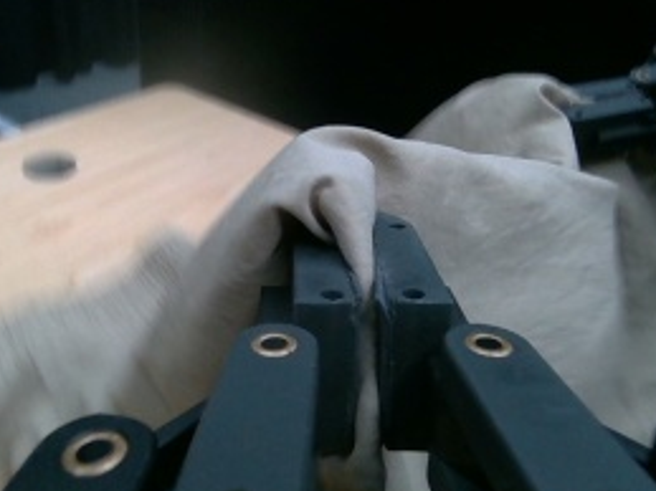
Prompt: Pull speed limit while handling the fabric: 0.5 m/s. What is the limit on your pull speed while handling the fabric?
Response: 0.5 m/s

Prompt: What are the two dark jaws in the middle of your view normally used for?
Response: Gripping and holding things

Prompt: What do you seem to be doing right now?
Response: I seem to be gripping and handling a piece of beige cloth, perhaps to fold or move it.

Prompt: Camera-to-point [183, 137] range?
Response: I'd say 61.0 centimetres.

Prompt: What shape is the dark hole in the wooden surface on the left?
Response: It is round, looking like an oval from this angle.

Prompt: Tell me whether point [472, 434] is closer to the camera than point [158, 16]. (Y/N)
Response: Y

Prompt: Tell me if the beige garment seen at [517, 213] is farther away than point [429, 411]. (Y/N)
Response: Y

